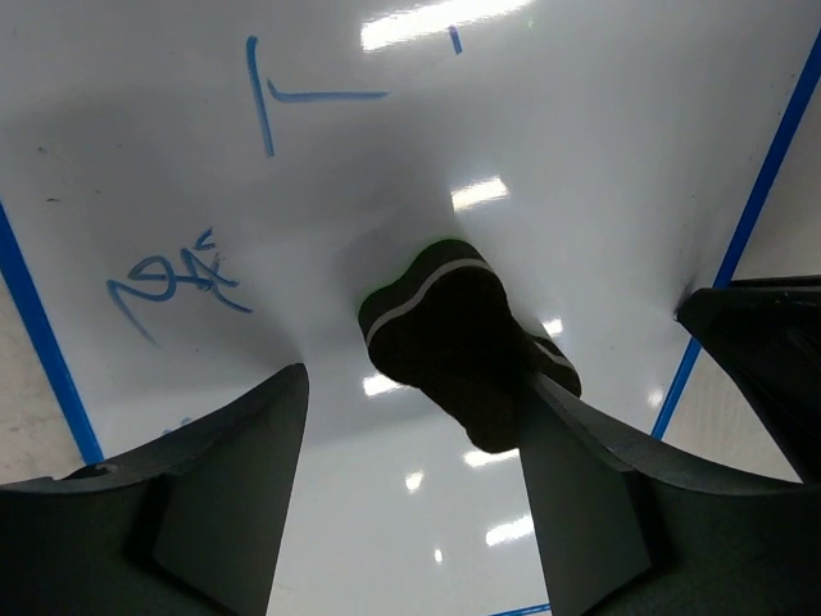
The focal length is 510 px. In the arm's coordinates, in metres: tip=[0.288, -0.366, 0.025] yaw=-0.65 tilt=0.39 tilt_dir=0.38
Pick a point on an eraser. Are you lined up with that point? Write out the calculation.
Eraser: pixel (449, 340)
Where the gripper would land: (408, 373)
Error right in the picture ≈ 0.009 m
Error up in the picture ≈ 0.017 m
Picture right, in the arm's axes = (cos(yaw), sin(yaw)) = (cos(-0.65), sin(-0.65)) = (0.796, -0.605)
Picture up, in the arm's axes = (-sin(yaw), cos(yaw)) = (0.605, 0.796)
Move = error right · picture right + error up · picture up = 0.009 · (0.796, -0.605) + 0.017 · (0.605, 0.796) = (0.017, 0.008) m
Target = tip + move = (0.288, -0.366) + (0.017, 0.008) = (0.305, -0.358) m
Length of the move = √(0.017² + 0.008²) = 0.019 m
Lined up (within 0.02 m)? 0.019 < 0.02, so yes
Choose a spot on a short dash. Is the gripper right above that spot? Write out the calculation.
Short dash: pixel (454, 39)
Where the gripper would land: (408, 373)
Error right in the picture ≈ 0.014 m
Error up in the picture ≈ 0.087 m
Picture right, in the arm's axes = (cos(yaw), sin(yaw)) = (cos(-0.65), sin(-0.65)) = (0.796, -0.605)
Picture up, in the arm's axes = (-sin(yaw), cos(yaw)) = (0.605, 0.796)
Move = error right · picture right + error up · picture up = 0.014 · (0.796, -0.605) + 0.087 · (0.605, 0.796) = (0.064, 0.061) m
Target = tip + move = (0.288, -0.366) + (0.064, 0.061) = (0.352, -0.305) m
Length of the move = √(0.064² + 0.061²) = 0.088 m
Lined up (within 0.02 m)? 0.088 ≥ 0.02, so no
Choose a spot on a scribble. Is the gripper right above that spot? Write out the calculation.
Scribble: pixel (173, 276)
Where the gripper would land: (408, 373)
Error right in the picture ≈ -0.060 m
Error up in the picture ≈ 0.033 m
Picture right, in the arm's axes = (cos(yaw), sin(yaw)) = (cos(-0.65), sin(-0.65)) = (0.796, -0.605)
Picture up, in the arm's axes = (-sin(yaw), cos(yaw)) = (0.605, 0.796)
Move = error right · picture right + error up · picture up = -0.060 · (0.796, -0.605) + 0.033 · (0.605, 0.796) = (-0.028, 0.063) m
Target = tip + move = (0.288, -0.366) + (-0.028, 0.063) = (0.260, -0.303) m
Length of the move = √((-0.028)² + 0.063²) = 0.069 m
Lined up (within 0.02 m)? 0.069 ≥ 0.02, so no
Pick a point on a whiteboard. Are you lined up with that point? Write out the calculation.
Whiteboard: pixel (577, 154)
Where the gripper would land: (408, 373)
Error right in the picture ≈ 0.050 m
Error up in the picture ≈ 0.058 m
Picture right, in the arm's axes = (cos(yaw), sin(yaw)) = (cos(-0.65), sin(-0.65)) = (0.796, -0.605)
Picture up, in the arm's axes = (-sin(yaw), cos(yaw)) = (0.605, 0.796)
Move = error right · picture right + error up · picture up = 0.050 · (0.796, -0.605) + 0.058 · (0.605, 0.796) = (0.075, 0.016) m
Target = tip + move = (0.288, -0.366) + (0.075, 0.016) = (0.363, -0.350) m
Length of the move = √(0.075² + 0.016²) = 0.077 m
Lined up (within 0.02 m)? 0.077 ≥ 0.02, so no
